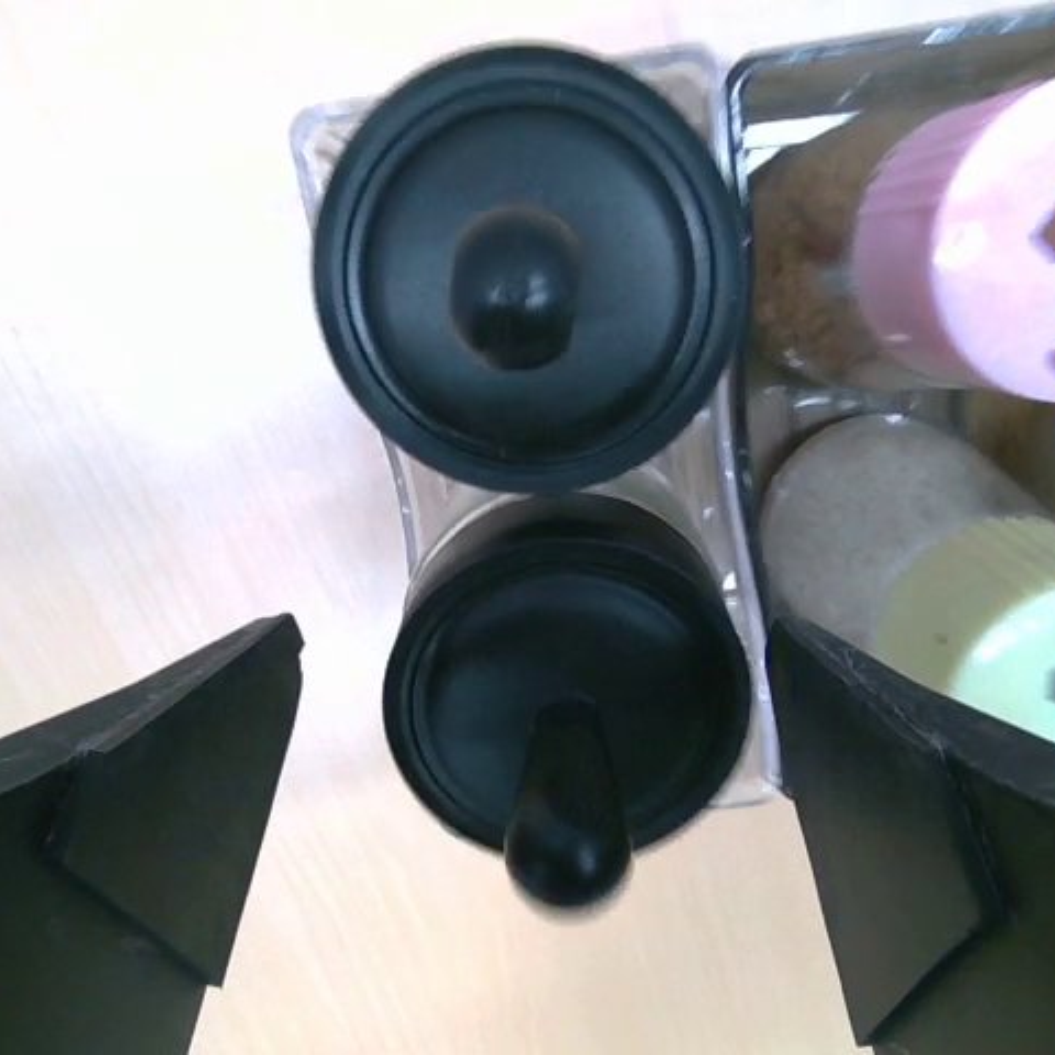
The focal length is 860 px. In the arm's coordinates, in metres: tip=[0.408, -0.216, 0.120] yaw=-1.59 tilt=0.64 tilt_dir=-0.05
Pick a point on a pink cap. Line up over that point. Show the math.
Pink cap: at (1051, 236)
Spot straight below the gripper: (533, 633)
Offset right in the image ≈ 0.075 m
Offset up in the image ≈ 0.064 m
Image right, in the arm's axes = (cos(yaw), sin(yaw)) = (cos(-1.59), sin(-1.59)) = (-0.019, -1.000)
Image up, in the arm's axes = (-sin(yaw), cos(yaw)) = (1.000, -0.019)
Move = offset right × image right + offset up × image up = 0.075 × (-0.019, -1.000) + 0.064 × (1.000, -0.019) = (0.063, -0.076) m
Target = tip + move = (0.408, -0.216) + (0.063, -0.076) = (0.471, -0.292) m
Distance to move = √(0.063² + (-0.076)²) = 0.099 m
Lined up to begin with (within 0.02 m)? 0.099 ≥ 0.02, so no
